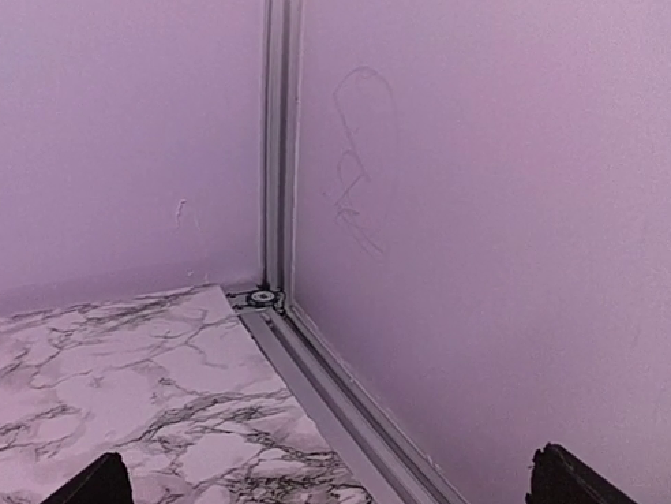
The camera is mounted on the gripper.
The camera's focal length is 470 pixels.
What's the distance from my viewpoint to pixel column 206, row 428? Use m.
In camera coordinates, pixel column 206, row 428 has a depth of 0.310 m.
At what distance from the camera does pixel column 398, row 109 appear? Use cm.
From the viewpoint of this photo, pixel column 398, row 109 is 32.7 cm away.
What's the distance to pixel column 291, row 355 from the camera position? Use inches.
From the viewpoint of this photo, pixel column 291, row 355 is 16.2 in away.
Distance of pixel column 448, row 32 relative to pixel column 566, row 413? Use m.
A straight line from pixel column 566, row 413 to pixel column 448, row 32 would be 0.234 m long.
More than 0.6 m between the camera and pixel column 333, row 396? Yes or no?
no
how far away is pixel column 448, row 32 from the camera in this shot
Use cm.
Pixel column 448, row 32 is at a depth of 26.8 cm.
